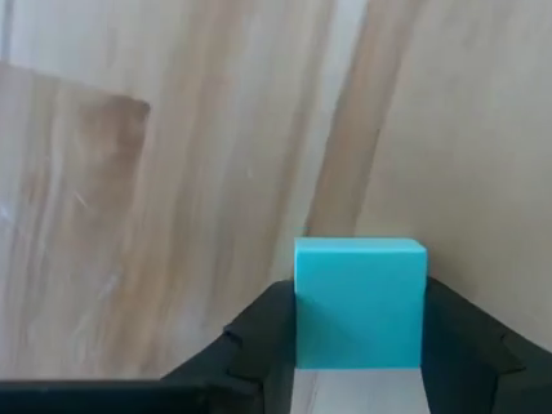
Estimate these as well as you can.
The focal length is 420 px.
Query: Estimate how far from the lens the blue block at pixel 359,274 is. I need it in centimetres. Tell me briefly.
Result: The distance between the lens and the blue block at pixel 359,274 is 8.9 cm.
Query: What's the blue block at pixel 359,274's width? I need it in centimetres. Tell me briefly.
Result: The blue block at pixel 359,274 is approximately 2.8 cm in width.
